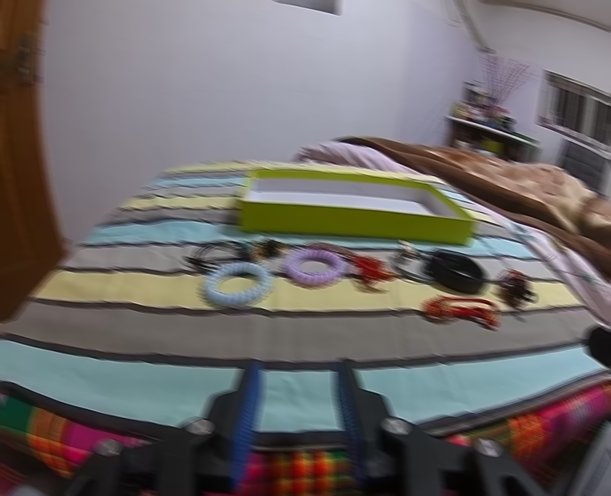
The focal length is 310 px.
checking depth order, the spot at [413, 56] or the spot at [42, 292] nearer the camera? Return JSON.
{"value": "spot at [42, 292]"}

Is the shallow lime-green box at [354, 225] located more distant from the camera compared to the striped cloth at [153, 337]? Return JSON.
{"value": true}

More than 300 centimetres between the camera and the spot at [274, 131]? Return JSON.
{"value": false}

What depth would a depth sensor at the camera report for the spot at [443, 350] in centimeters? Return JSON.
{"value_cm": 19}

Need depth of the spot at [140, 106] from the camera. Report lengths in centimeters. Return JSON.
{"value_cm": 109}

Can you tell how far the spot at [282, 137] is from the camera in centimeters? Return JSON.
{"value_cm": 155}

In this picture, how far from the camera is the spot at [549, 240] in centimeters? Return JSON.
{"value_cm": 53}

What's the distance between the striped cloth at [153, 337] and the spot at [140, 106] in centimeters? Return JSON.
{"value_cm": 129}

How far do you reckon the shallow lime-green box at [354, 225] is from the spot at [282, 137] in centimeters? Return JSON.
{"value_cm": 136}

